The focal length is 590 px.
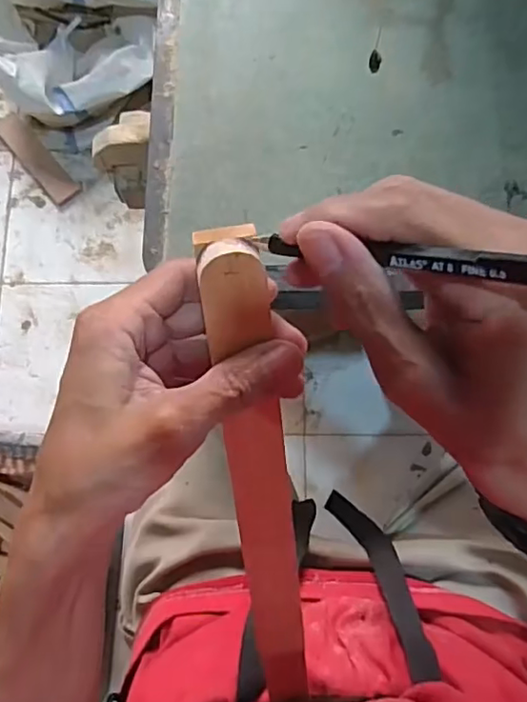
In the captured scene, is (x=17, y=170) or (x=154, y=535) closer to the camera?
(x=154, y=535)

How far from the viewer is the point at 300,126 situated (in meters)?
0.48

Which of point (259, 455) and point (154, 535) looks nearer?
point (259, 455)

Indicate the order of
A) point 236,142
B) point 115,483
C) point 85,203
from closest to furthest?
point 115,483 → point 236,142 → point 85,203

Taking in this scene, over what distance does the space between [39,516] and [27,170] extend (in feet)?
3.81

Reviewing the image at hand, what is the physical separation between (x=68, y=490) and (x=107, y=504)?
0.01 m

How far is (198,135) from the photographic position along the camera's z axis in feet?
1.58

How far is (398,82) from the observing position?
1.621 ft

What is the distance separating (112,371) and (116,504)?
4.9cm

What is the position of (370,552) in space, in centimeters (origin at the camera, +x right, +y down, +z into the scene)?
(9.1, 17.4, 51.4)

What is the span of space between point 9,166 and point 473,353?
125.5 centimetres

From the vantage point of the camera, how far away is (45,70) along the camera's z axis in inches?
43.22

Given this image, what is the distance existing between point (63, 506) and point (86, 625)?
7.4cm

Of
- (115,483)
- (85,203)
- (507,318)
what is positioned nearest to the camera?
(507,318)

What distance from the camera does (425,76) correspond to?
1.621 ft

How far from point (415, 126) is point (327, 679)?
41.8 cm

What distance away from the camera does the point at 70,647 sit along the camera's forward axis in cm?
24.8

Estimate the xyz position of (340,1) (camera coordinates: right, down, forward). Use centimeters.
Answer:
(6.6, -30.4, 51.2)

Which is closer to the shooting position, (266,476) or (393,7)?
(266,476)

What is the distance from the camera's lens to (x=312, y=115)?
0.49 meters

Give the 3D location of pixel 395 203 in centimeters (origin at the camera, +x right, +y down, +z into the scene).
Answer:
(3.9, -4.4, 17.6)

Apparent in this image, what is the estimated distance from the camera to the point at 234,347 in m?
0.23

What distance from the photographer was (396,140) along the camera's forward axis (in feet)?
1.57
